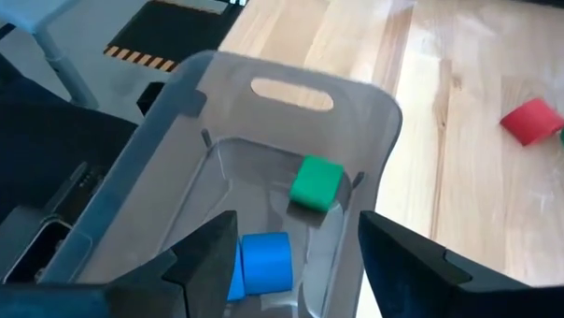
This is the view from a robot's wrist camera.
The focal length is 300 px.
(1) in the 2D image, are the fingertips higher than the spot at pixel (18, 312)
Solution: Yes.
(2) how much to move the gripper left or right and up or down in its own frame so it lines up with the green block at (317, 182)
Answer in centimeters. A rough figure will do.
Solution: The gripper should go 2 cm right and 3 cm down.
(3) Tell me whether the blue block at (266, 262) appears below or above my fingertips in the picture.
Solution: In the picture, the blue block at (266, 262) is below the fingertips.
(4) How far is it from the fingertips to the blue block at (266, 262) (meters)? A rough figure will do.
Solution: I'd put it at 0.08 m.
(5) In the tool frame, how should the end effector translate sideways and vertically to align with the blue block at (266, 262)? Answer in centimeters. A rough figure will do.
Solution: The in-plane displacement from the gripper axis to the blue block at (266, 262) amounts to 1 cm left and 6 cm down.
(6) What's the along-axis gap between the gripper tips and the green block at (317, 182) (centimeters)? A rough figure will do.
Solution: 10 cm.
